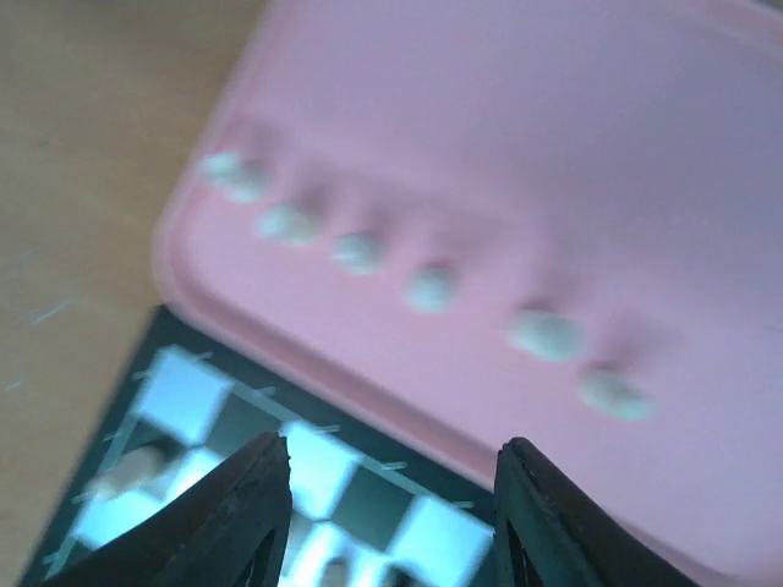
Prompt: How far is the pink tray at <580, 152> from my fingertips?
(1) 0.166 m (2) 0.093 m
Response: (1) 0.166 m

